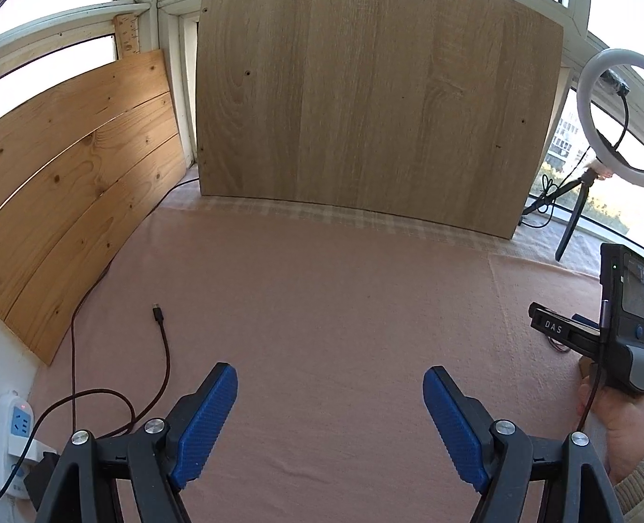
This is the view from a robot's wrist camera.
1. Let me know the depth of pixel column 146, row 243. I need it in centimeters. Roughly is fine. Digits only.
38
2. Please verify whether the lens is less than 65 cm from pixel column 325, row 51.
yes
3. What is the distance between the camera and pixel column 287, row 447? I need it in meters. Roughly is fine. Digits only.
0.21
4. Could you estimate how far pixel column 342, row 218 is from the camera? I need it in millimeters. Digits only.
435
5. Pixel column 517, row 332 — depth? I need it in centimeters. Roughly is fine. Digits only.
30
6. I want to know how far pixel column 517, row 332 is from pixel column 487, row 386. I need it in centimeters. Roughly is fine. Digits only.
10
